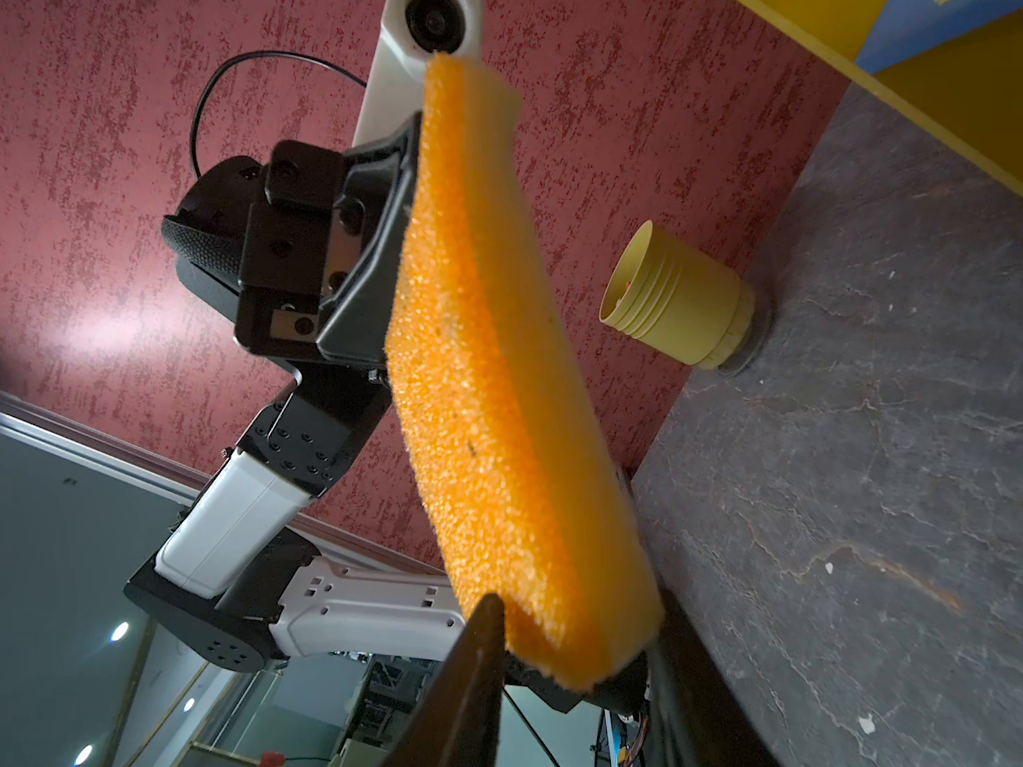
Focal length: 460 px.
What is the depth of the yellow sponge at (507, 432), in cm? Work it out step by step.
True span ≈ 10.1 cm
Edge pixels: (421, 129), (581, 690)
Apparent span = √((581 - 421)² + (690 - 129)²) = 583 px
Distance from the camera = focal length · true span / apparent span = 460 · 10.1 / 583 = 8.0 cm
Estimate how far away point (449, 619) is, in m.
0.372
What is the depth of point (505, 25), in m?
0.564
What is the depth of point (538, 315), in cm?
8.8
